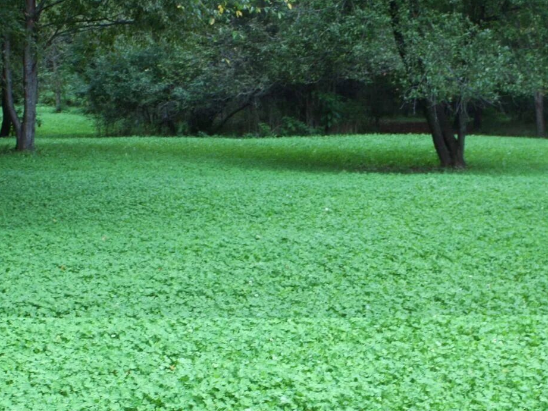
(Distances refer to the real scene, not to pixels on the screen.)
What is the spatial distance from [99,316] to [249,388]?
6.82ft

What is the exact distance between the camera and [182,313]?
7118 mm

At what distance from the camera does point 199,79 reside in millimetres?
32105

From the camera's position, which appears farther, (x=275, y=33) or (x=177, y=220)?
(x=275, y=33)

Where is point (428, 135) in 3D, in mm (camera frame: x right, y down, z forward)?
(5063, -2281, 30011)

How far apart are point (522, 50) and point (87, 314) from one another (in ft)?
42.2

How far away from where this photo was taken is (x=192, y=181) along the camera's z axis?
15.8 metres

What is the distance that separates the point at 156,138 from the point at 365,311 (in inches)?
911

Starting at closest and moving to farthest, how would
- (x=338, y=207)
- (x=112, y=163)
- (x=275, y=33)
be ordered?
(x=338, y=207) → (x=112, y=163) → (x=275, y=33)

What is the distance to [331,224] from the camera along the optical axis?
1120 cm

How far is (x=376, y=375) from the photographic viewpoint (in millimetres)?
5564

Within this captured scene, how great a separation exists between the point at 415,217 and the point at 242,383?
6525 millimetres

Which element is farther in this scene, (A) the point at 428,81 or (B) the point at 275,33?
(B) the point at 275,33

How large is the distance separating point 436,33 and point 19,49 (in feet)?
43.2

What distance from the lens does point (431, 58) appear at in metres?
16.0

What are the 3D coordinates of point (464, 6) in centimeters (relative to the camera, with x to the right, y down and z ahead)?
(359, -373, 1736)

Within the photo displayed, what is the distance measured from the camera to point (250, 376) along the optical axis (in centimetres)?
554

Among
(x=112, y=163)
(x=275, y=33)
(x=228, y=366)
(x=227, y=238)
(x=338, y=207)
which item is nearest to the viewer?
(x=228, y=366)

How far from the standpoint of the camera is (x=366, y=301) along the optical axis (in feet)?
24.5

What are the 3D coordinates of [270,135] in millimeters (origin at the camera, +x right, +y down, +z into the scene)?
(-119, -2404, 32002)

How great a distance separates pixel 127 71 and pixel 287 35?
53.6 ft

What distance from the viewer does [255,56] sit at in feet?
93.8

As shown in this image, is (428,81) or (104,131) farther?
(104,131)
